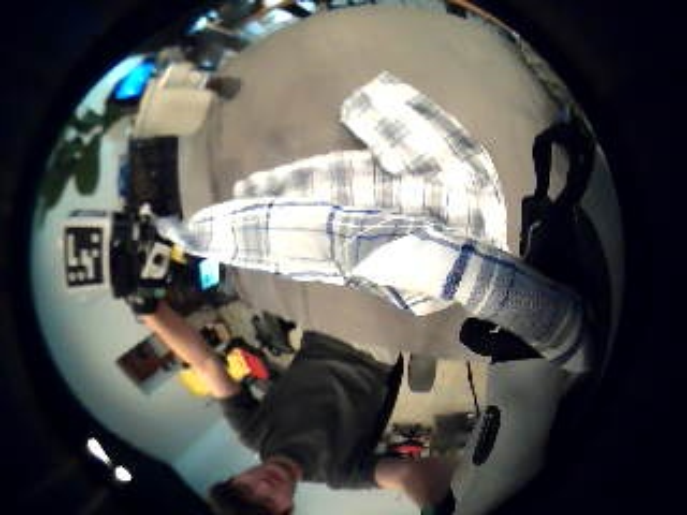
**Distance from camera to the point at 301,370 minus distance to the point at 432,144: what is it? Round it.**
~0.31 m

**i need the depth for the point at 348,185
Round it.**
~0.22 m

**0.14 m — is the point at 331,413 closer than that to the camera? (yes/no)**
No

